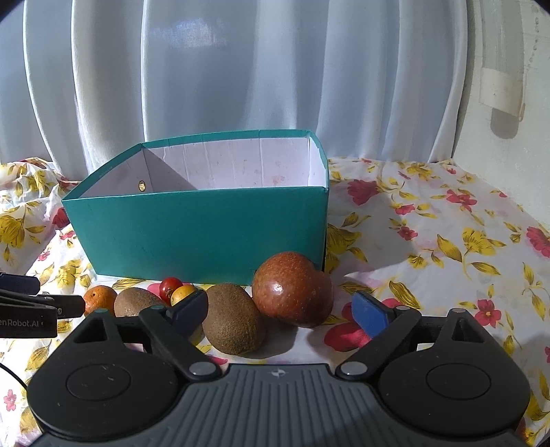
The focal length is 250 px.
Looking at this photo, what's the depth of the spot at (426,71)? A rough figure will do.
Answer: 415 mm
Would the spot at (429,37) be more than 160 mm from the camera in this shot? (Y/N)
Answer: Y
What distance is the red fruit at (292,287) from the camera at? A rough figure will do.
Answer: 182 mm
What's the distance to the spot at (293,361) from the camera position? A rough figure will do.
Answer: 187 mm
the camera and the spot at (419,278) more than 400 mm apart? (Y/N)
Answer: N
